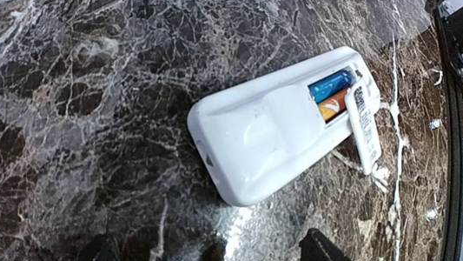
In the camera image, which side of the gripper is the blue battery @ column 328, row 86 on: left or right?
Right.
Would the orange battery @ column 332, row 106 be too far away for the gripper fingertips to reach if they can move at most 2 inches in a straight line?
Yes.
